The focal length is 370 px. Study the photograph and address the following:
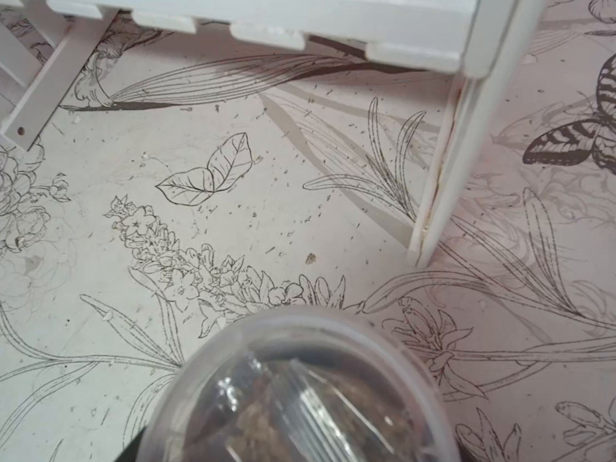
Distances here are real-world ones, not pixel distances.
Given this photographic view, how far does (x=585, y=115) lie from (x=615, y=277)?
0.087 metres

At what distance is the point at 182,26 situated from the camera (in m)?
0.096

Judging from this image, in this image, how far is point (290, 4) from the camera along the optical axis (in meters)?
0.080

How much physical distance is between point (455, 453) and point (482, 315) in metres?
0.121

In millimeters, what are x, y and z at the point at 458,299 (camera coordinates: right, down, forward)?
(74, 32, 187)

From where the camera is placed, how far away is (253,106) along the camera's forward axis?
0.252m

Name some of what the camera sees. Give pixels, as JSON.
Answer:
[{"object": "small clear lidded plastic cup", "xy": [298, 443]}]

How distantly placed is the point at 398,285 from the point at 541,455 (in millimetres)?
87

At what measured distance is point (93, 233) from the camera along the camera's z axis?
0.769 feet

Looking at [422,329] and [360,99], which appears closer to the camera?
[422,329]

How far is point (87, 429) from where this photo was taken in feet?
0.626

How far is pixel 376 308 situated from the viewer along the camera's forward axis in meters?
0.191

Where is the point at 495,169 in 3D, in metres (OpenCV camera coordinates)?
(0.102, -0.031, 0.209)

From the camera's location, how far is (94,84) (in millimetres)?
285

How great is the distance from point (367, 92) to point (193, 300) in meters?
0.161

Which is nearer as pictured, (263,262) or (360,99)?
(263,262)

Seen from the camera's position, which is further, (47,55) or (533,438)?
(47,55)

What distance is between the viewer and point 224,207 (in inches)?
8.92
